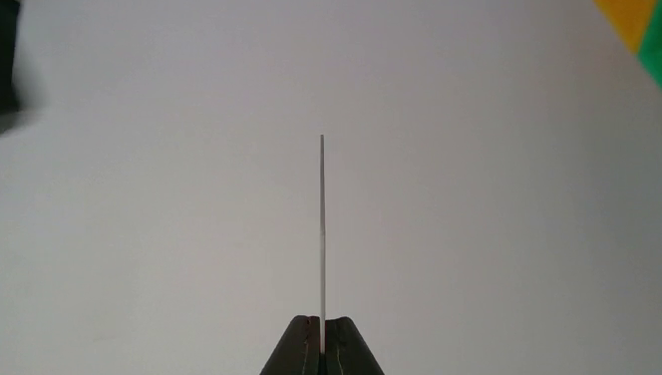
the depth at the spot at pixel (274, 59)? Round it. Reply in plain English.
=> In camera coordinates, the spot at pixel (274, 59) has a depth of 61 cm.
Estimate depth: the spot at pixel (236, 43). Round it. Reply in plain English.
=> Relative to the camera, the spot at pixel (236, 43) sits at a depth of 63 cm.
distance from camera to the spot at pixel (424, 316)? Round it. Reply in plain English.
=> The spot at pixel (424, 316) appears at a camera distance of 49 cm.
